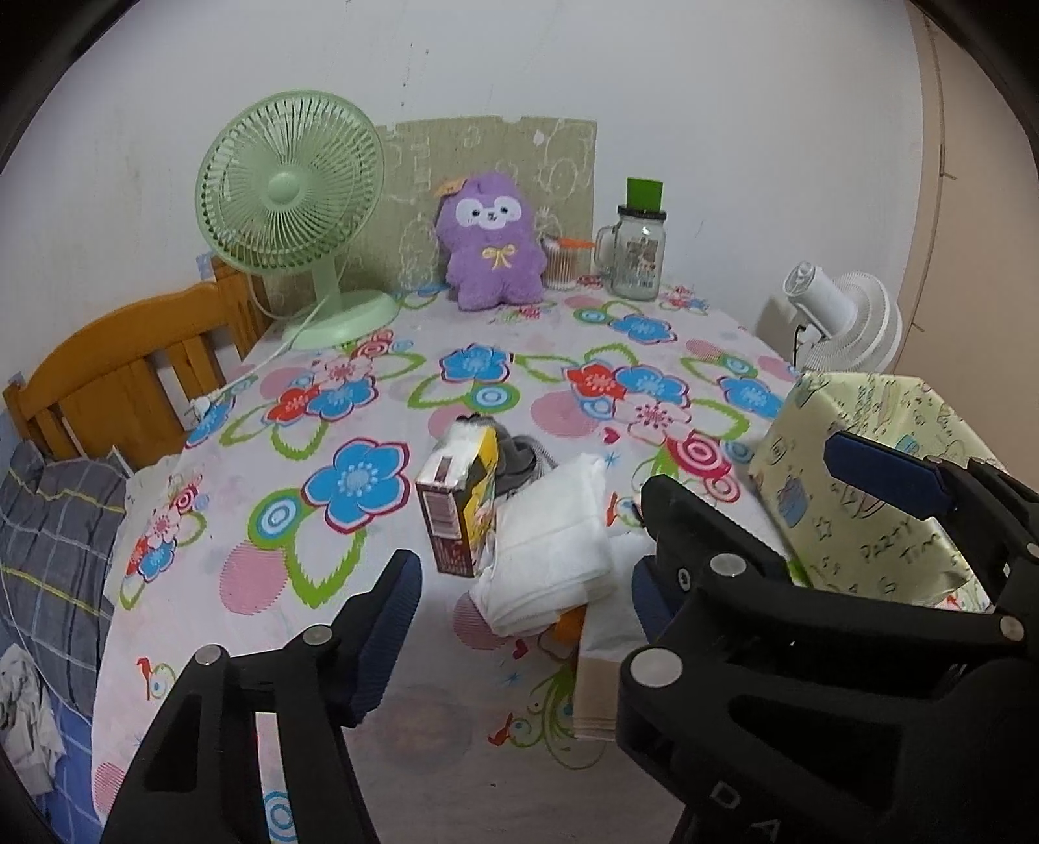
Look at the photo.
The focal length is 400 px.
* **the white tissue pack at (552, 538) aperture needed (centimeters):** 7.7
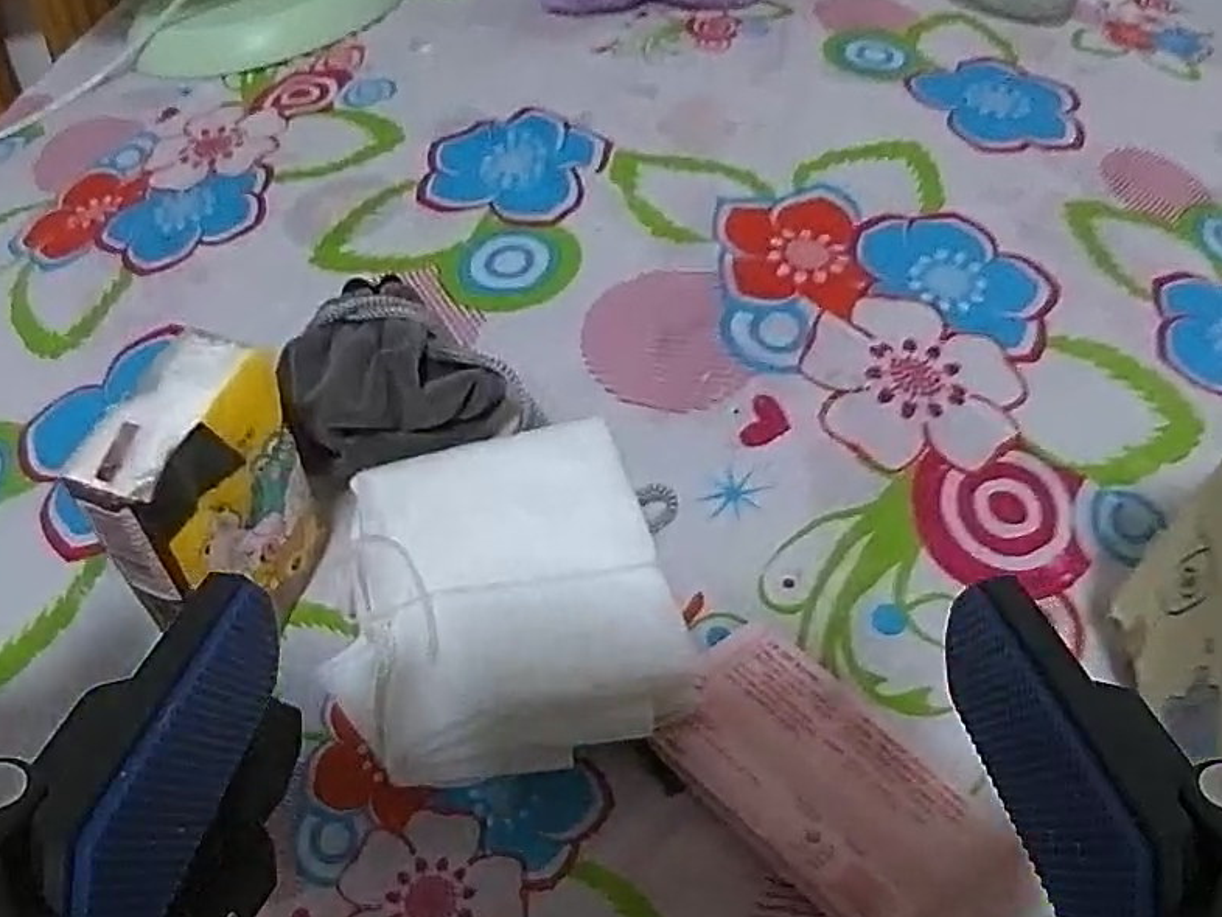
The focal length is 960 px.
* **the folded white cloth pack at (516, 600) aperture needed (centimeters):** 7.3
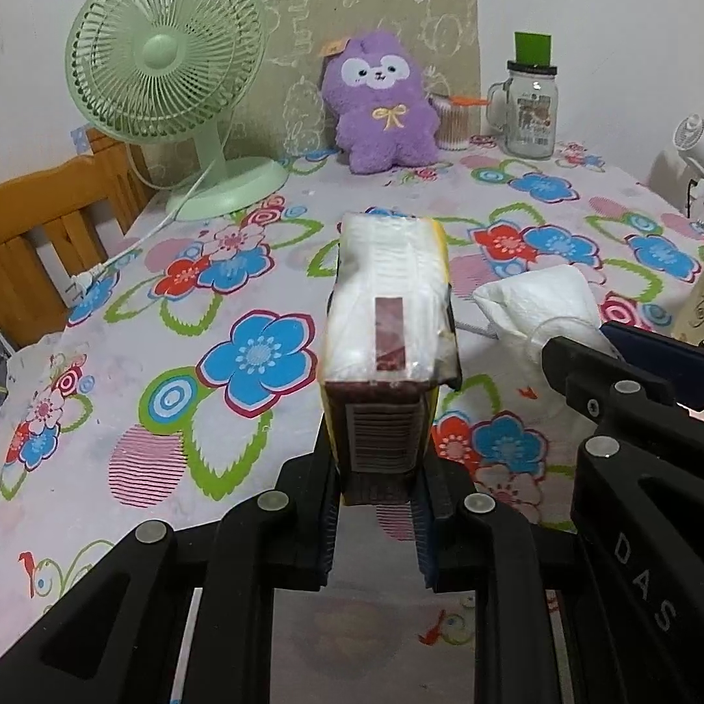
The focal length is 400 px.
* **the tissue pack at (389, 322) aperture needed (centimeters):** 2.3
